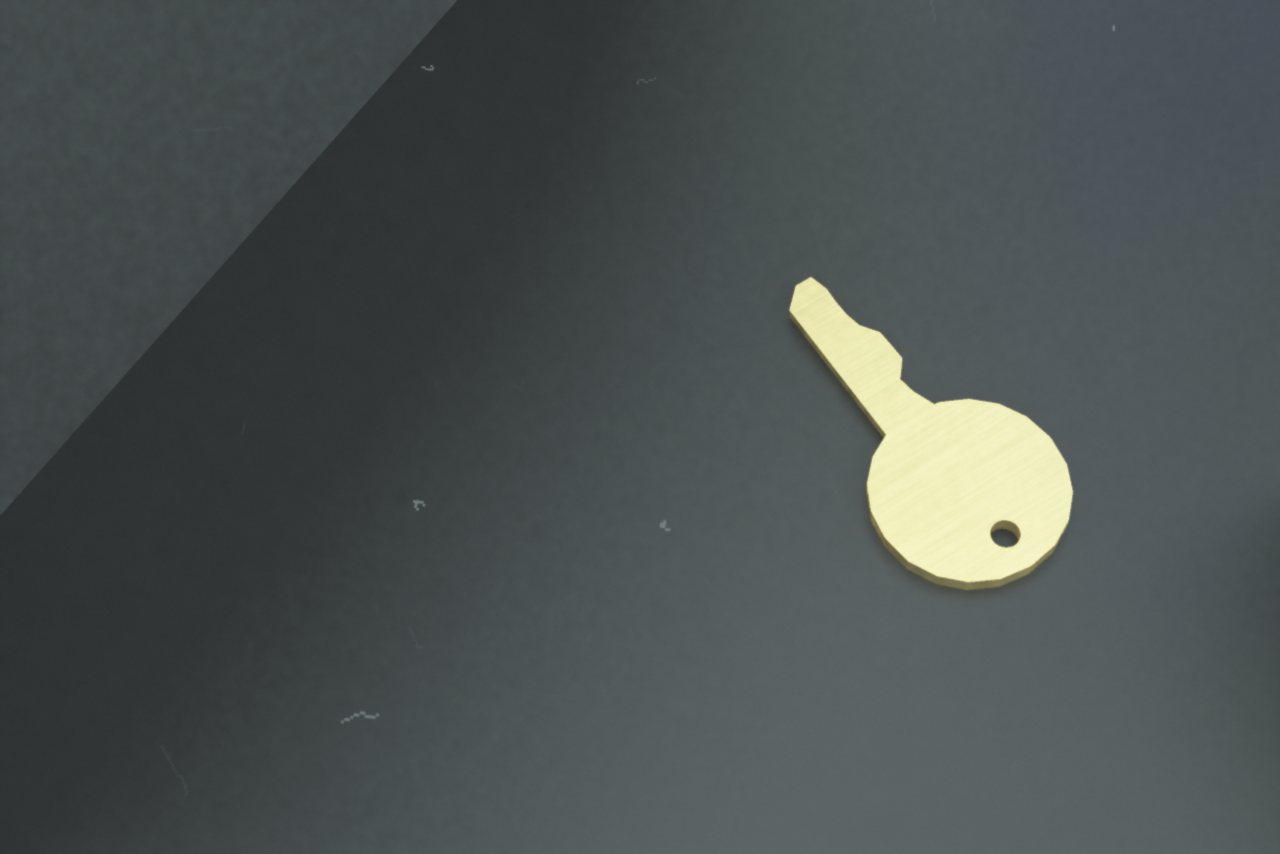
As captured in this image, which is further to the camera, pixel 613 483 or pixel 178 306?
pixel 178 306

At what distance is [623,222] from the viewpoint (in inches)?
8.80

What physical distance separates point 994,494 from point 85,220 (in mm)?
132

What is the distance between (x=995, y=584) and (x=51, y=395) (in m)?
0.139

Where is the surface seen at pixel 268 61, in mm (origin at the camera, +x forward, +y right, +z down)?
(217, -57, -56)

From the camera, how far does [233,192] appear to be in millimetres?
224

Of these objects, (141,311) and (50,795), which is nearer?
(50,795)

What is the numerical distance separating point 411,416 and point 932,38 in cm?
10.4

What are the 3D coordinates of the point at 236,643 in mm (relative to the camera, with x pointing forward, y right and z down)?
(199, -57, 30)

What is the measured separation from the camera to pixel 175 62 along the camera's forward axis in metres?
0.201

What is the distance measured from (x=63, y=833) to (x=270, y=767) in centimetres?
2.9

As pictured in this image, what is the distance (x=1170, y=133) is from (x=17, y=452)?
180mm

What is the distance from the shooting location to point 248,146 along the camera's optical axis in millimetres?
222

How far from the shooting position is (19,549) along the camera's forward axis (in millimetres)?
211

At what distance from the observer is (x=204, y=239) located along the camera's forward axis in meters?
0.224

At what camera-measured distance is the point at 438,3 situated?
0.806ft

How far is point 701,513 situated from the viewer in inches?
7.84

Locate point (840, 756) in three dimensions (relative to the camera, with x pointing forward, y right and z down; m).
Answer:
(0.181, 0.026, 0.042)

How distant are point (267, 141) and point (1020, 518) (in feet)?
0.422

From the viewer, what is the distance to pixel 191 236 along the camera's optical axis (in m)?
0.221
